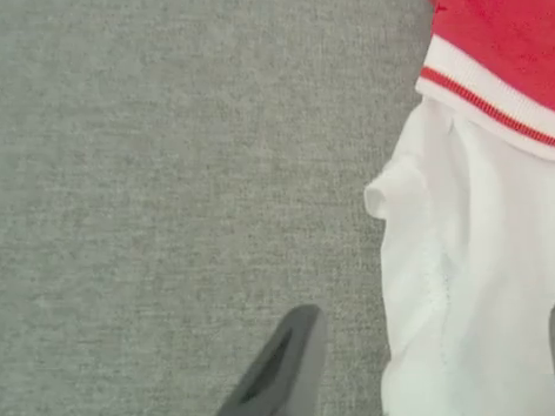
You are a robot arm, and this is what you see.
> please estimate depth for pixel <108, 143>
I'd estimate 189 mm.
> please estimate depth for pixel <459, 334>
I'd estimate 125 mm.
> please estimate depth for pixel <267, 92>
I'd estimate 193 mm.
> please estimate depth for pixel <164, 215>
I'd estimate 175 mm.
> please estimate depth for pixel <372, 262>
I'd estimate 160 mm.
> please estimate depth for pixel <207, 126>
I'd estimate 189 mm.
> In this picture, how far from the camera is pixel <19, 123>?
About 196 mm from the camera.
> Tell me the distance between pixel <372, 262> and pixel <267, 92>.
That's roughly 67 mm.
